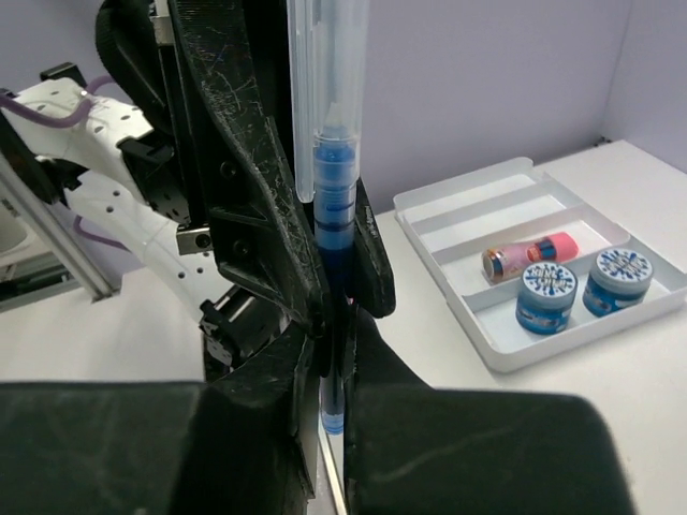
Please tell me the depth of the surface at (x=234, y=356) as seen from the camera. Give it in inches. Digits only.
18.0
Give me the range from the camera to the surface at (x=472, y=33). Give it in inches. Digits only.
26.2
how far away is the surface at (x=225, y=321) from the surface at (x=145, y=318)
Give it in inches. Digits only.
11.8
What is the distance between the camera and the surface at (x=82, y=174) (inches)? Digits only.
17.0
In terms of distance from the camera, does the surface at (x=505, y=16) exceed the surface at (x=497, y=362)?
Yes.
Please tell me whether the surface at (x=145, y=318) or the surface at (x=225, y=321) is farther from the camera.
surface at (x=145, y=318)
